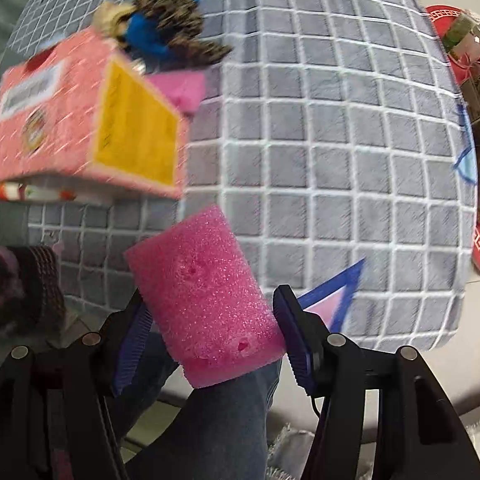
[request] Is the breadth of the pink foam block located at <207, 297> smaller than 0.02 meters? True or false?
[reply] false
[request] Give the 3D distance separating the pink sponge located at <182, 88> and the pink foam block located at <207, 297>. Measure in m. Tell me briefly.
[reply] About 0.180 meters apart.
[request] How far away does the pink foam block located at <207, 297> sit from the point where this was shot in m? Tell me briefly.
[reply] About 0.093 meters from the camera.
[request] What is the distance between the camera and the pink sponge located at <182, 88> in m? Tell me briefly.
[reply] Looks like 0.199 meters.
